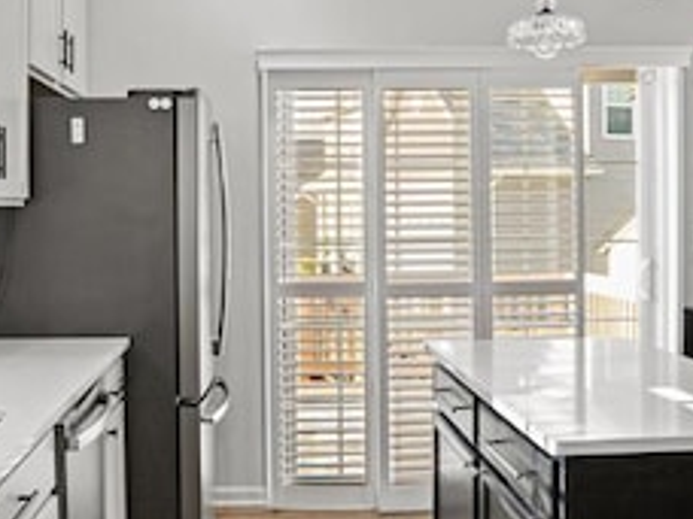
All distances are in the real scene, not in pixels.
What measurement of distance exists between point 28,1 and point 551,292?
101 inches

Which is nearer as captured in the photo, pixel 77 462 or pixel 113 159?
pixel 77 462

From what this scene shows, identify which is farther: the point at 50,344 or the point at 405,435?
the point at 405,435

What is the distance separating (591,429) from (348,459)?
2.54 m

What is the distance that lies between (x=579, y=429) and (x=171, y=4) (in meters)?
3.07

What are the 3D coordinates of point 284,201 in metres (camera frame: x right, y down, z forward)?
(-0.29, -0.27, 4.37)

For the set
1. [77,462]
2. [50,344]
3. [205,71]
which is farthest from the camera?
[205,71]

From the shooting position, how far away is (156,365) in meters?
3.35

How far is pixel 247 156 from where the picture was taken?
14.3ft

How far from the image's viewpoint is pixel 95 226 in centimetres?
333

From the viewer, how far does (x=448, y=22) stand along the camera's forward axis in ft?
14.5

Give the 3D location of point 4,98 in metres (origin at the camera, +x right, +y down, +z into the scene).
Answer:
(-1.06, -0.50, 2.91)

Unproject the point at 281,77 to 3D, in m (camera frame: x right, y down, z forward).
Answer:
(-0.30, -0.83, 4.36)

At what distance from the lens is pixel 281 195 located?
4.37 metres

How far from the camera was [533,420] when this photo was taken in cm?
206

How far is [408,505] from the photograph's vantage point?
14.5ft

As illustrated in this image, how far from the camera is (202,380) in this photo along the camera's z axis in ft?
11.2

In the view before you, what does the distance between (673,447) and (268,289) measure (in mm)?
2649

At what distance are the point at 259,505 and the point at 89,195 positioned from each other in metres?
1.82

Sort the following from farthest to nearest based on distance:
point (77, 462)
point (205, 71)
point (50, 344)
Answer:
point (205, 71), point (50, 344), point (77, 462)

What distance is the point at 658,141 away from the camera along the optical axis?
4.62m

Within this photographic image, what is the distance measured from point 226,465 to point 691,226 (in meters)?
2.43

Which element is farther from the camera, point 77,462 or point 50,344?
point 50,344
